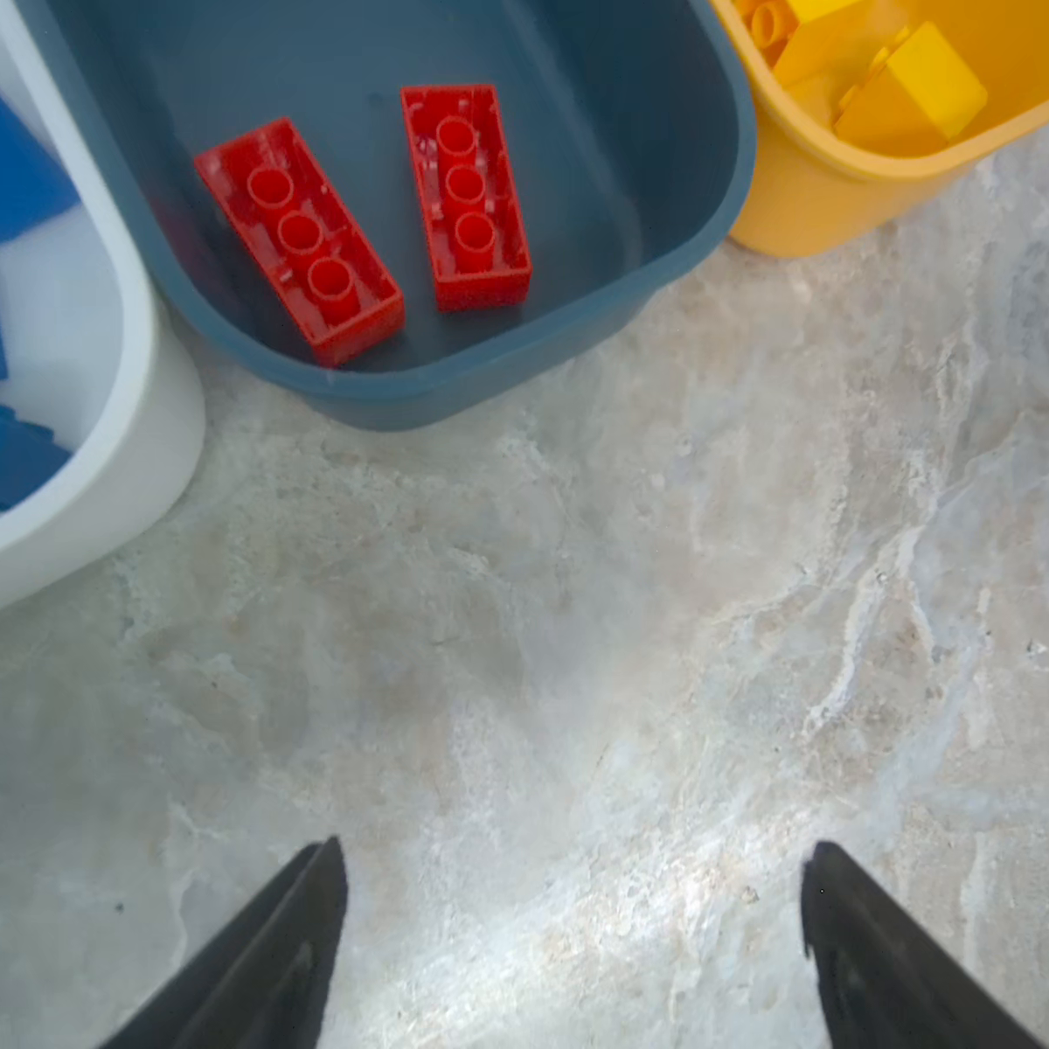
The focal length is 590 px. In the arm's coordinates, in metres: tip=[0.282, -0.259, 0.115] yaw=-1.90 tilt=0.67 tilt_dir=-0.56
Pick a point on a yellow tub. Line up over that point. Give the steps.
Yellow tub: at (1043, 49)
Going straight down, the gripper lands at: (510, 763)
Error right in the image ≈ 0.200 m
Error up in the image ≈ 0.249 m
Image right, in the arm's axes = (cos(yaw), sin(yaw)) = (cos(-1.90), sin(-1.90)) = (-0.323, -0.946)
Image up, in the arm's axes = (-sin(yaw), cos(yaw)) = (0.946, -0.323)
Move = error right * image right + error up * image up = 0.200 * (-0.323, -0.946) + 0.249 * (0.946, -0.323) = (0.171, -0.270) m
New position = tip + move = (0.282, -0.259) + (0.171, -0.270) = (0.453, -0.529) m
Distance to move = sqrt(0.171^2 + (-0.270)^2) = 0.320 m
Lined up before moving (within 0.02 m)? 0.320 >= 0.02, so no
